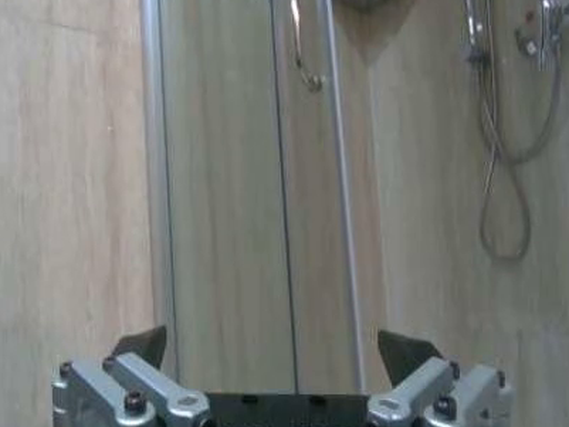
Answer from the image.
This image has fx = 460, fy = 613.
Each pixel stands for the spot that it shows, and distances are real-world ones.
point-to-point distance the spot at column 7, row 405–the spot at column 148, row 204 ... 390 millimeters.
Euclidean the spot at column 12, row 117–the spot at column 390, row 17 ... 1188 millimeters.
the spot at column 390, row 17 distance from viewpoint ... 1557 millimeters.
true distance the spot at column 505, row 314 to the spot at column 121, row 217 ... 1033 millimeters.
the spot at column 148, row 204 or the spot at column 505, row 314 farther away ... The spot at column 505, row 314.
